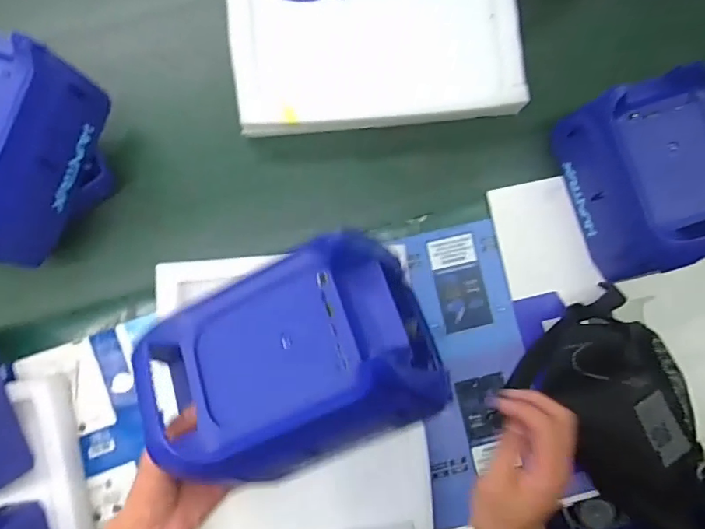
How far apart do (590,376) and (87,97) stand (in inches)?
25.40

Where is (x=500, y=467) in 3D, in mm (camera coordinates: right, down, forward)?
(119, 163, 409)

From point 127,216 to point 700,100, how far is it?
0.704m

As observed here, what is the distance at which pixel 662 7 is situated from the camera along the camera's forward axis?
0.892m

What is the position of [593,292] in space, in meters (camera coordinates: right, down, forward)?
(0.310, 0.037, 0.656)

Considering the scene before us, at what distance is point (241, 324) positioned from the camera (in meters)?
0.431

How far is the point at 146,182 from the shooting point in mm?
705

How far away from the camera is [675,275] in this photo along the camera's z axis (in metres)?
0.864

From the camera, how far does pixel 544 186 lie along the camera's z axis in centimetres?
65.5

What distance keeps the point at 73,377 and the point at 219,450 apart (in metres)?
0.329

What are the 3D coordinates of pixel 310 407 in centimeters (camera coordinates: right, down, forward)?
(-3.1, 10.7, 39.3)

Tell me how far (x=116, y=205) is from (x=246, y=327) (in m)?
0.379

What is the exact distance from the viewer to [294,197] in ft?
2.181

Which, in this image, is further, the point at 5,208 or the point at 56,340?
the point at 56,340

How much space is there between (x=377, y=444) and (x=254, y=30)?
1.727 feet

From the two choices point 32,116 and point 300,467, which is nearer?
point 300,467

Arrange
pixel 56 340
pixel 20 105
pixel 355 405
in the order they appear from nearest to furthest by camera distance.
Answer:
pixel 355 405 → pixel 20 105 → pixel 56 340

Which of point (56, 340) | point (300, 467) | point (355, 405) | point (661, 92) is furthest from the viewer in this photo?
point (56, 340)

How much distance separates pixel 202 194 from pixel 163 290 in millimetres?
153

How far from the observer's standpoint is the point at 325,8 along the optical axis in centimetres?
67.8

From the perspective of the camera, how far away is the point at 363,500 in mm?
618

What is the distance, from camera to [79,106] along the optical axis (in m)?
0.576

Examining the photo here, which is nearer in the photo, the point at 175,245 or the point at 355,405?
the point at 355,405
